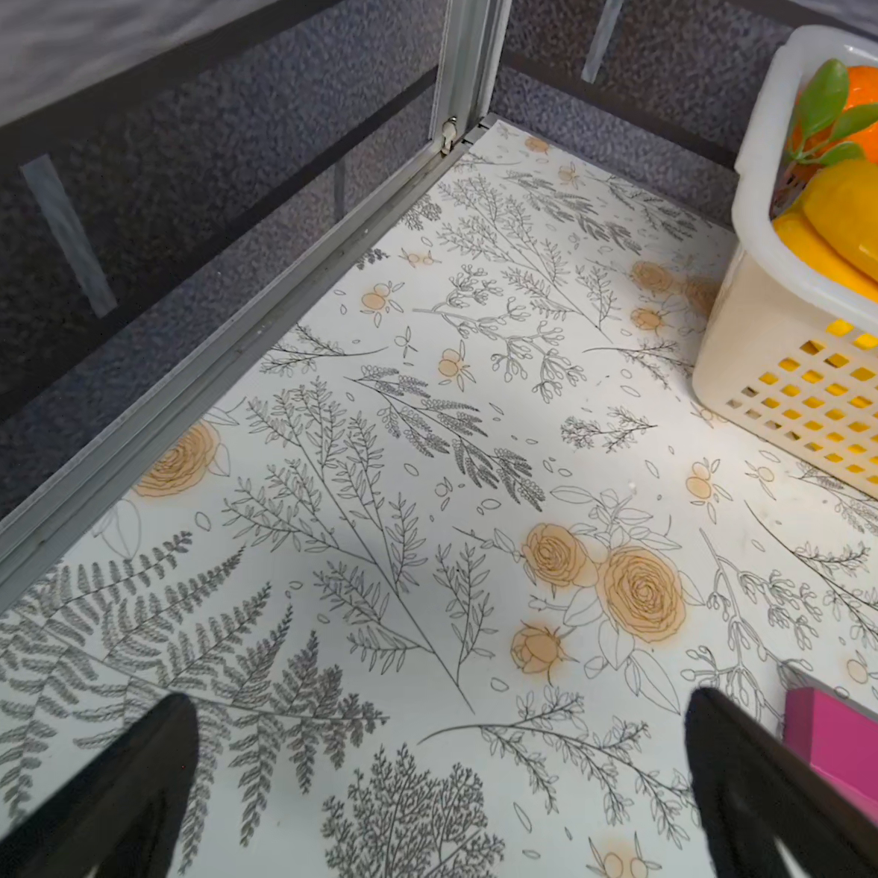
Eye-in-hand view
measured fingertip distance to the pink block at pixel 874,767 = 19.8 cm.
